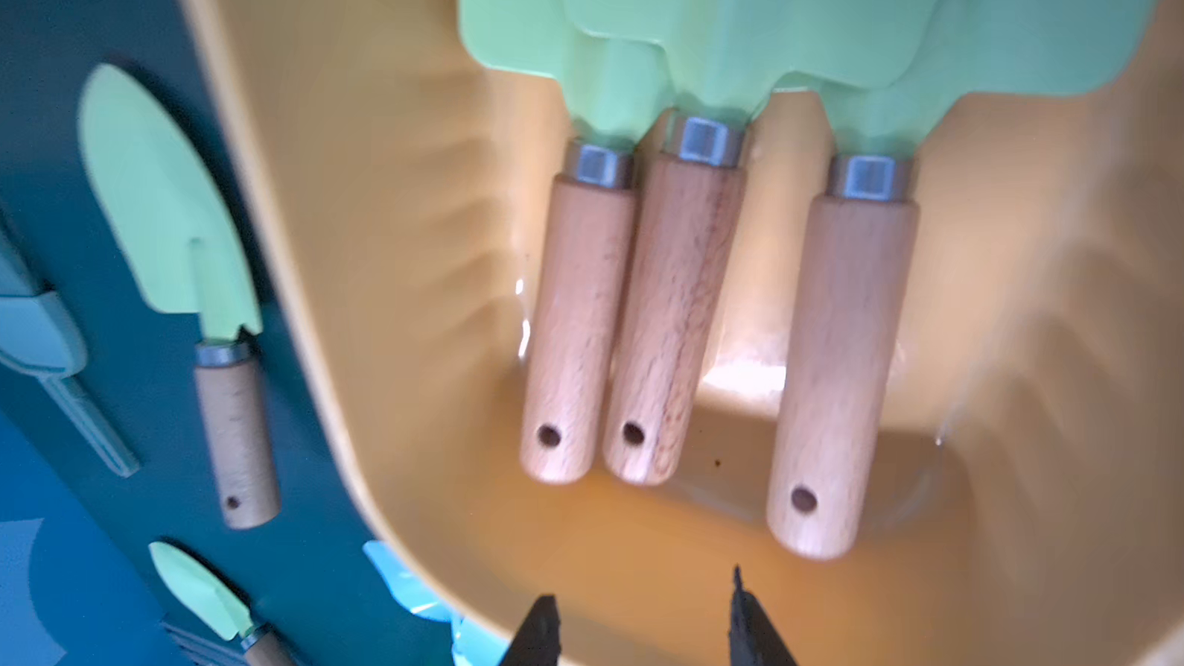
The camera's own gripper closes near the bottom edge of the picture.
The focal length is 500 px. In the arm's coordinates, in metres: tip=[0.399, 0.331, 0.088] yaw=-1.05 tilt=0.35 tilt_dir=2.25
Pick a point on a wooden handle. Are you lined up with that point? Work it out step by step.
Wooden handle: at (859, 240)
Going straight down, the gripper lands at: (731, 414)
Gap right in the image ≈ 0.023 m
Gap up in the image ≈ 0.060 m
Image right, in the arm's axes = (cos(yaw), sin(yaw)) = (cos(-1.05), sin(-1.05)) = (0.498, -0.867)
Image up, in the arm's axes = (-sin(yaw), cos(yaw)) = (0.867, 0.498)
Move = gap right · image right + gap up · image up = 0.023 · (0.498, -0.867) + 0.060 · (0.867, 0.498) = (0.063, 0.010) m
Target = tip + move = (0.399, 0.331) + (0.063, 0.010) = (0.462, 0.341) m
Length of the move = √(0.063² + 0.010²) = 0.064 m
Lined up (within 0.02 m)? 0.064 ≥ 0.02, so no
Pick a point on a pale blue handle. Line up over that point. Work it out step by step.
Pale blue handle: at (60, 387)
Going straight down, the gripper lands at: (731, 414)
Gap right in the image ≈ -0.404 m
Gap up in the image ≈ -0.084 m, after correcting for the viewing angle (in raw pixels, the point is above the landing spot)
Image right, in the arm's axes = (cos(yaw), sin(yaw)) = (cos(-1.05), sin(-1.05)) = (0.498, -0.867)
Image up, in the arm's axes = (-sin(yaw), cos(yaw)) = (0.867, 0.498)
Move = gap right · image right + gap up · image up = -0.404 · (0.498, -0.867) + (-0.084) · (0.867, 0.498) = (-0.274, 0.308) m
Target = tip + move = (0.399, 0.331) + (-0.274, 0.308) = (0.125, 0.639) m
Length of the move = √((-0.274)² + 0.308²) = 0.412 m
Lined up before the move (within 0.02 m)? 0.412 ≥ 0.02, so no
